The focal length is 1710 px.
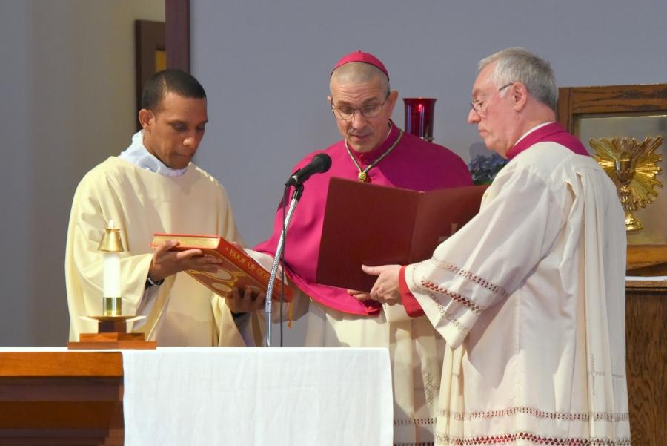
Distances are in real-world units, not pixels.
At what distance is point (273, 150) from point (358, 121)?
344 centimetres

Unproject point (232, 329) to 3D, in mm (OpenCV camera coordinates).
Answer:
(-431, 451, 7297)

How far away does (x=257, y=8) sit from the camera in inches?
429

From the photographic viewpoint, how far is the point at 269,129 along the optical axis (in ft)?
35.6

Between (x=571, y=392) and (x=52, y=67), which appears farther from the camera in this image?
(x=52, y=67)

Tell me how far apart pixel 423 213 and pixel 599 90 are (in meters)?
3.62

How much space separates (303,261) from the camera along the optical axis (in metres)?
7.51

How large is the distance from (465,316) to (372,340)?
4.63ft

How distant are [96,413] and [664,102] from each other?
5268 mm

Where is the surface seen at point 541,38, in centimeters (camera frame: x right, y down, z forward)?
(122, -109, 1009)

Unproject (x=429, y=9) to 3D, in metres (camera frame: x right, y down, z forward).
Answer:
(0.59, -1.31, 10.49)

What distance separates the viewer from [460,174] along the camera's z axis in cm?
777

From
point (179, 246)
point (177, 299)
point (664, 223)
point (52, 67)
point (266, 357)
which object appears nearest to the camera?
point (266, 357)

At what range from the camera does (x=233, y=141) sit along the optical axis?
10.9 meters

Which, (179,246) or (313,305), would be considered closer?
(179,246)

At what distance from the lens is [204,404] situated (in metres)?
4.89

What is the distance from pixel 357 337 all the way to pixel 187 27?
4078 millimetres

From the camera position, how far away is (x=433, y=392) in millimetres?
7066

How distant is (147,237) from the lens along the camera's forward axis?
24.2ft

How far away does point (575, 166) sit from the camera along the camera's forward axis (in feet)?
19.7

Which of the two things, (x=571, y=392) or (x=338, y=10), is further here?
(x=338, y=10)

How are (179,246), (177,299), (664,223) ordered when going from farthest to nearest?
(664,223)
(177,299)
(179,246)

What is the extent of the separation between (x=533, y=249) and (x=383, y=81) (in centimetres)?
195
